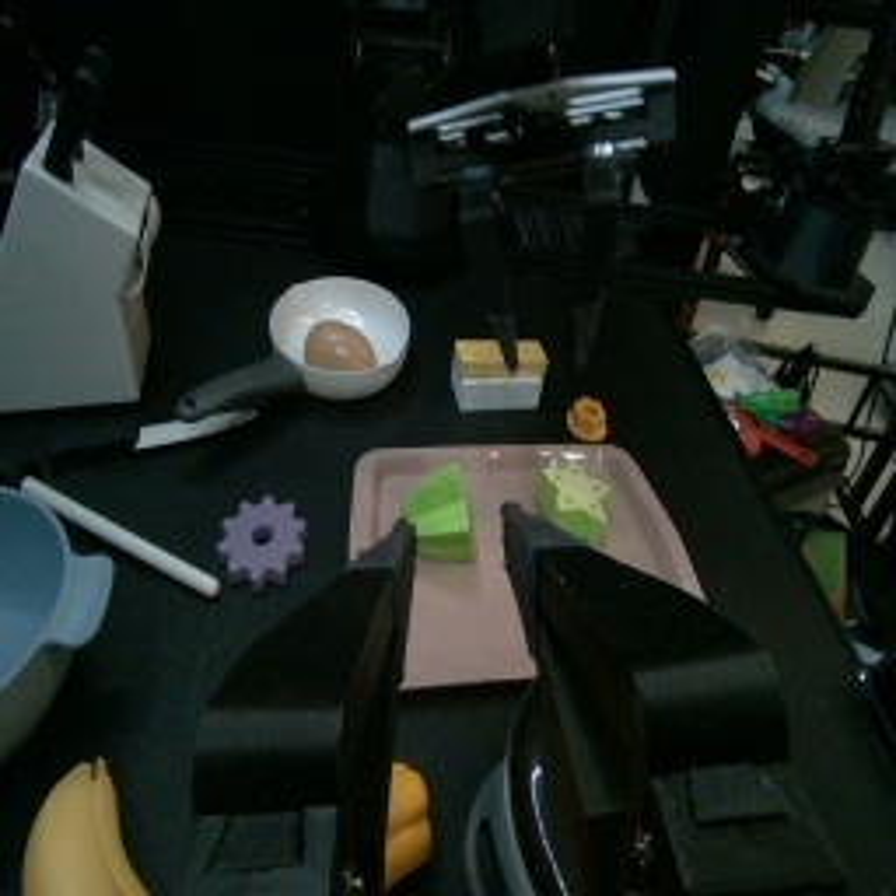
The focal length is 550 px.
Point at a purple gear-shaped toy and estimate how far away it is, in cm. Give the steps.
Pixel: (260, 547)
Opposite edges: (228, 534), (302, 555)
Size in pixels = sqrt((302 - 228)^2 + (555 - 534)^2) = 77 px
Actual size: about 4.7 cm
Depth = focal length * actual size / size in pixels = 550 * 4.7 / 77 = 33.6 cm
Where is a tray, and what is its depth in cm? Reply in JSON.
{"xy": [463, 621], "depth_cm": 32.8}
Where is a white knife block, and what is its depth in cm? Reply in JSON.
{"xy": [71, 257], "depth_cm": 34.6}
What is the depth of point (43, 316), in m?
0.36
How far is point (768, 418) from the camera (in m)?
0.80
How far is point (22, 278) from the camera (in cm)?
34.5
